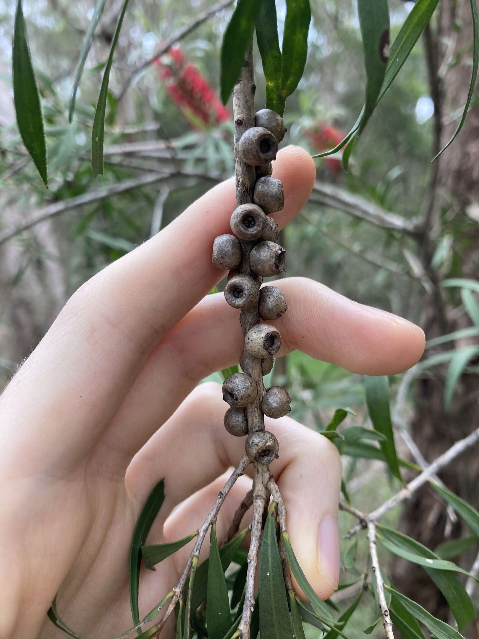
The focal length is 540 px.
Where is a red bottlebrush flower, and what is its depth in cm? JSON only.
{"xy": [190, 89], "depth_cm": 35.2}
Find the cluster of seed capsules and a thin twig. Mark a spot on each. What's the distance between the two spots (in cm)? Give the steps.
Cluster of seed capsules: pixel (248, 285), depth ≈ 10.8 cm
Thin twig: pixel (239, 516), depth ≈ 12.7 cm
Gap in the image plane ≈ 5.3 cm
Depth gap = 12.7 − 10.8 = 1.9 cm
Total distance = √(gap in the image plane² + depth gap²) = √(5.3² + 1.9²) = 5.6 cm
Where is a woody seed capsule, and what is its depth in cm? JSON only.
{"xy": [257, 146], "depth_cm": 10.0}
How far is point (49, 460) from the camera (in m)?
0.123
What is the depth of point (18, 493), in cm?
11.9
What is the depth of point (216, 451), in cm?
16.6
